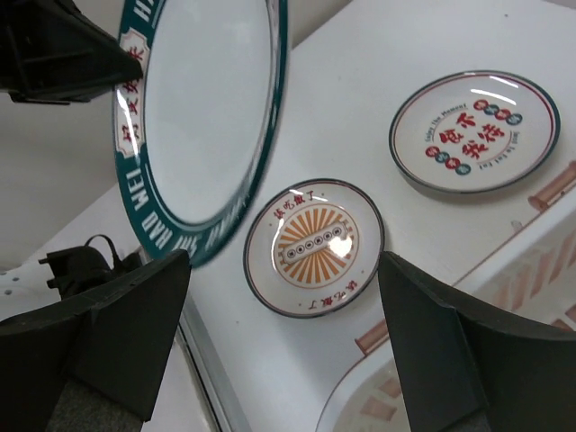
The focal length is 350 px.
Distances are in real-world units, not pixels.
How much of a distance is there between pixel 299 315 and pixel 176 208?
256 millimetres

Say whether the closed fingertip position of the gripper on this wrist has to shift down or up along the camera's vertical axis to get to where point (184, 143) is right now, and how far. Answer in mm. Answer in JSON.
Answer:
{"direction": "up", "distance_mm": 64}

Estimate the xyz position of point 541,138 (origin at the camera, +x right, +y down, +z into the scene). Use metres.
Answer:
(0.301, -0.092, 0.428)

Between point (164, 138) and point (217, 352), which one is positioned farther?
point (217, 352)

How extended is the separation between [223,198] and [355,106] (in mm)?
445

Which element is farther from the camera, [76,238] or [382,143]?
[76,238]

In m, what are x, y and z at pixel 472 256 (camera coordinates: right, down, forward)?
(0.200, 0.048, 0.400)

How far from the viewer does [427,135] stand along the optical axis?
0.49 m

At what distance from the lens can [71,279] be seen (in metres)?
0.43

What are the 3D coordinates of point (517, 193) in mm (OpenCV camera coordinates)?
(260, -23, 411)

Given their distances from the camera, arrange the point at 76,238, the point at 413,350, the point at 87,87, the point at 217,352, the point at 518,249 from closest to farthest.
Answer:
the point at 413,350, the point at 518,249, the point at 87,87, the point at 217,352, the point at 76,238

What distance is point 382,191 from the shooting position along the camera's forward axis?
48.3 centimetres

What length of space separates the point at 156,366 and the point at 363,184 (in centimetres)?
41.9

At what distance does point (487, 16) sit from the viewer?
552 mm

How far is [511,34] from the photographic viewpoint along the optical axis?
51.8cm

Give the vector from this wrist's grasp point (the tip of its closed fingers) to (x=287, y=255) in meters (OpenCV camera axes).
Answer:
(-0.006, 0.039, 0.343)

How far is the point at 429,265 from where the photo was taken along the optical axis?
0.41 metres

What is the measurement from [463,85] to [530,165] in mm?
153

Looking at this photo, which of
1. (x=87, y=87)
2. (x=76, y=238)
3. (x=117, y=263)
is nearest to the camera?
(x=87, y=87)

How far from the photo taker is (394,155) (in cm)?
47.9

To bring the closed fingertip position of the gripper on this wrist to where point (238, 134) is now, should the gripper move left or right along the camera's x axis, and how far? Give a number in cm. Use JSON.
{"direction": "left", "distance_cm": 2.4}

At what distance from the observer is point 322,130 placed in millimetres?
578

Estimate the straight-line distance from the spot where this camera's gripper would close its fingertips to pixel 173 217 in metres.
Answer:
0.10

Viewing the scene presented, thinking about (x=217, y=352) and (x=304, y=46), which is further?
(x=304, y=46)

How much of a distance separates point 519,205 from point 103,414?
0.45 m

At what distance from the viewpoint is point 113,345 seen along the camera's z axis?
8.9 centimetres

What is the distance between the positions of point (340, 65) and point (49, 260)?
1.786 feet
